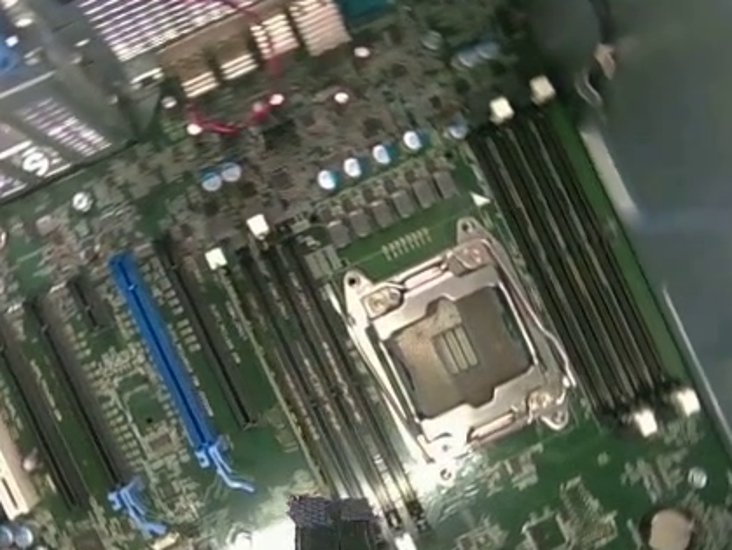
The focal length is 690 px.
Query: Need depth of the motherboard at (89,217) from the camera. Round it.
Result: approx. 29 centimeters
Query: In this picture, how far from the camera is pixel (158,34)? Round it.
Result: approx. 25 centimeters
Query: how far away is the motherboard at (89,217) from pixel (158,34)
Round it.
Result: approx. 9 centimeters
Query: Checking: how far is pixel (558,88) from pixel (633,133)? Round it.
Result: approx. 5 centimeters
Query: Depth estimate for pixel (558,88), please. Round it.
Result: approx. 32 centimeters
